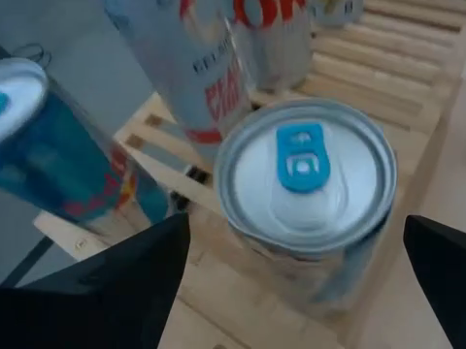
What lateral and vertical jog brings the TCP onto the line toward the white-and-red can @ (207, 67)?
(A) 5.0 cm to the left, 5.3 cm down
(B) 5.0 cm to the right, 5.3 cm up
(C) 5.0 cm to the right, 5.3 cm down
(D) 5.0 cm to the left, 5.3 cm up
(D)
What lateral correction lines the TCP up with the blue can @ (31, 145)?
(A) 10.9 cm to the left
(B) 10.9 cm to the right
(A)
How much more must the gripper move forward for its fingers to be level with the white-and-red can @ (207, 67)?
(A) 37.4 cm
(B) 18.5 cm
(C) 9.2 cm
(C)
From where this photo was taken, how far away is the blue can @ (31, 145)?
(A) 49.2 cm
(B) 24.9 cm
(C) 12.6 cm
(C)
Point the gripper at the blue can @ (31, 145): going by the camera picture, up or down?
(A) up
(B) down
(A)
